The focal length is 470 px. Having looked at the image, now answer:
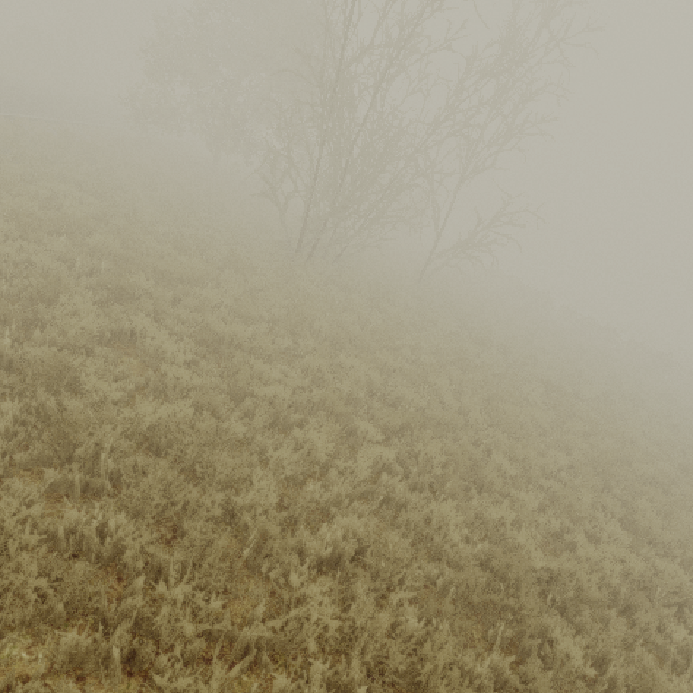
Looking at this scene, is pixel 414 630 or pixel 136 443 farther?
pixel 136 443

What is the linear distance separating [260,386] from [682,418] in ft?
59.9

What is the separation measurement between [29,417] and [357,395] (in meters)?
4.90

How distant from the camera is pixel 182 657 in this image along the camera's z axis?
3.83 metres

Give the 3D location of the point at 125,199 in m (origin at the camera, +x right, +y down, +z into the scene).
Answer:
(-6.72, -4.56, 14.81)

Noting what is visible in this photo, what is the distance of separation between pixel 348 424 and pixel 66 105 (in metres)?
29.9

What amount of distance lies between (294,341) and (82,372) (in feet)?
15.7

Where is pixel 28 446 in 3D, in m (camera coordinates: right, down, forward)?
(-3.26, 1.02, 5.25)

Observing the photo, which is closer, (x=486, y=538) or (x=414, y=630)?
(x=414, y=630)

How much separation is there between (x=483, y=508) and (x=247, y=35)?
30.2 m

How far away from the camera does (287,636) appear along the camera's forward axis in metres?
4.16

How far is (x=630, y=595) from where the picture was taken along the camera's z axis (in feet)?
22.0

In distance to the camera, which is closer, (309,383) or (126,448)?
(126,448)

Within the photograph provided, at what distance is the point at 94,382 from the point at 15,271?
382 cm

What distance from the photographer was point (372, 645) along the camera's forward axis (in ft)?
14.1

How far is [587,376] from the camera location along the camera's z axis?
58.2ft

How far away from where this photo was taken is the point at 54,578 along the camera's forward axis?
12.4 feet

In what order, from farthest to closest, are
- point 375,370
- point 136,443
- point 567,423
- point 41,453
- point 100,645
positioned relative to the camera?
point 567,423
point 375,370
point 136,443
point 41,453
point 100,645

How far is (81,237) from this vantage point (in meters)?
10.0

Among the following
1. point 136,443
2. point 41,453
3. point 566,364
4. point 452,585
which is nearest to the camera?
point 41,453

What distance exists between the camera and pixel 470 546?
576cm

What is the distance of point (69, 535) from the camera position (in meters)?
4.43
